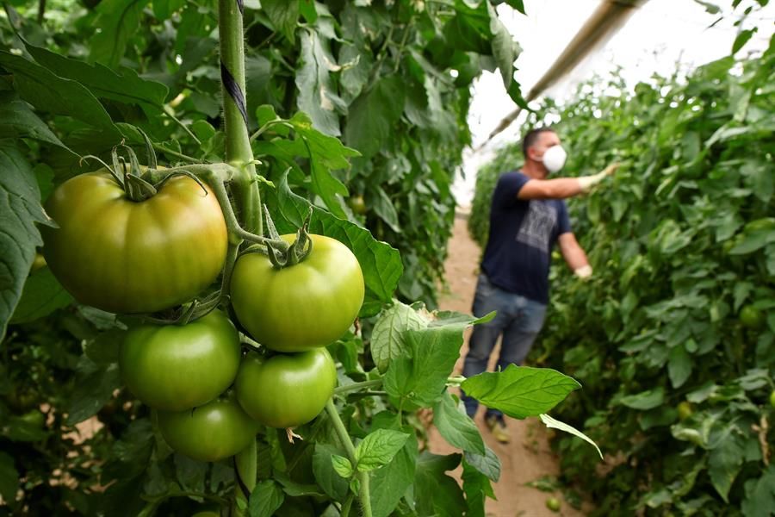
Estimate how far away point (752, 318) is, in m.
1.83
